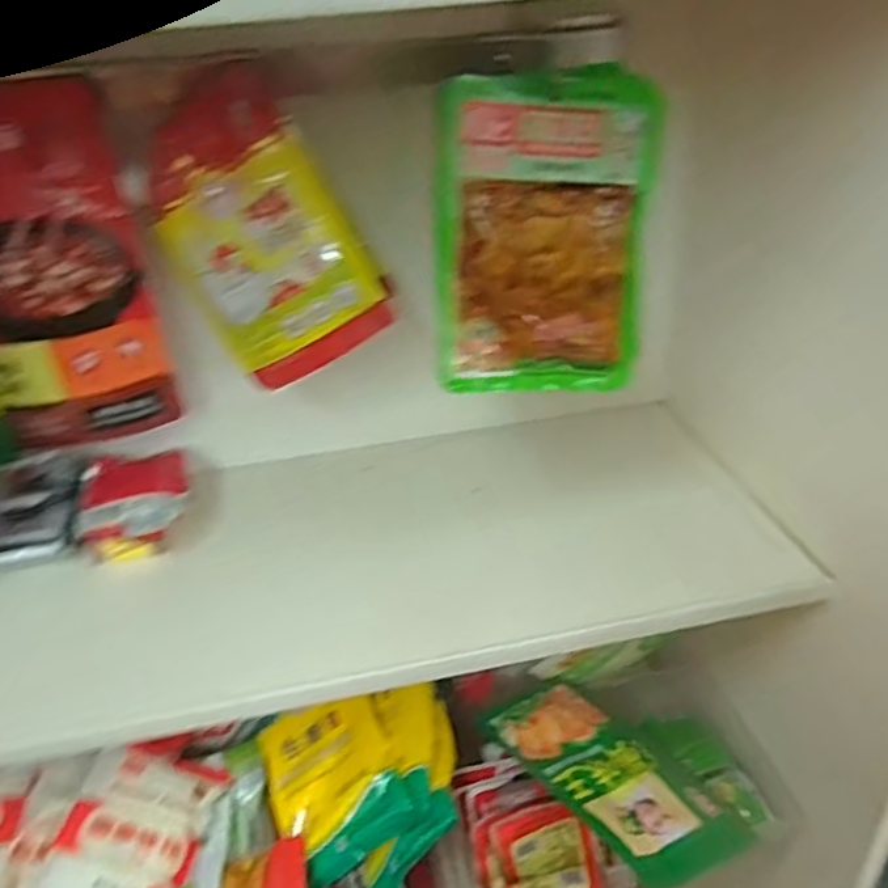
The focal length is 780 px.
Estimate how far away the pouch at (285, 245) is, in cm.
58.5
